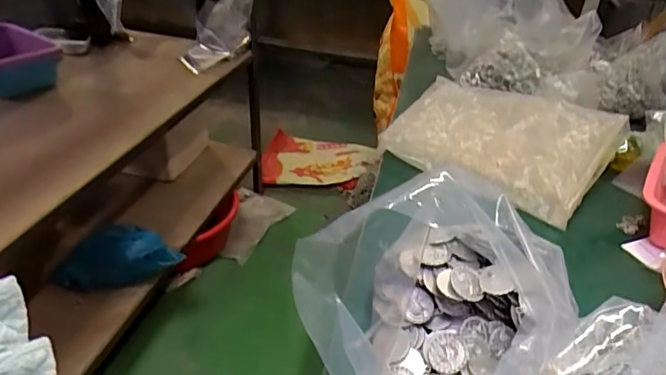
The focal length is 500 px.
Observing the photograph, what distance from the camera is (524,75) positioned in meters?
0.99

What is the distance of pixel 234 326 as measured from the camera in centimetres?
137.4

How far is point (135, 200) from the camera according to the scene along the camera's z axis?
1.65m

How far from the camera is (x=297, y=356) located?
3.994ft

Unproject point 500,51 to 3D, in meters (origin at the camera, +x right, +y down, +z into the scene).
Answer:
(0.346, -0.280, 1.021)

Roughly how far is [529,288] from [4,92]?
3.911 feet

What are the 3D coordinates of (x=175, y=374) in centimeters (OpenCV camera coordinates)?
(-40.1, 47.6, 126.0)

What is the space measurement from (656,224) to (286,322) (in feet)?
3.09

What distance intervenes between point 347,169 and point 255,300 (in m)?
0.67

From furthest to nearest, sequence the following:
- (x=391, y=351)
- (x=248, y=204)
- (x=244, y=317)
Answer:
(x=248, y=204) > (x=244, y=317) > (x=391, y=351)

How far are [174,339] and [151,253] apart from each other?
0.30 metres

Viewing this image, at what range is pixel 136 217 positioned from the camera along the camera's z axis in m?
1.61

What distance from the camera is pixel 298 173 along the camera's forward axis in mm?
1993

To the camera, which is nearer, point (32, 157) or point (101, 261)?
point (32, 157)

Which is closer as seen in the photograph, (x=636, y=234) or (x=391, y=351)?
(x=391, y=351)

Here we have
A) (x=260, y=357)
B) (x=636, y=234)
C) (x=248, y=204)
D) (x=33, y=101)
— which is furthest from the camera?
(x=248, y=204)

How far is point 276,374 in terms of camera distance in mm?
1216

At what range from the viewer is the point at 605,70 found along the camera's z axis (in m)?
1.00

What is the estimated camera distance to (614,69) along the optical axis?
3.218 feet

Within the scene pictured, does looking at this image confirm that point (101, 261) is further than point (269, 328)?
No

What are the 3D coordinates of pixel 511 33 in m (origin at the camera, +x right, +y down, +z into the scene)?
(0.417, -0.358, 1.157)

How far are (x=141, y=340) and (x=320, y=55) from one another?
175.5 centimetres

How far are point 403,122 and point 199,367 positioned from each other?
85.5cm
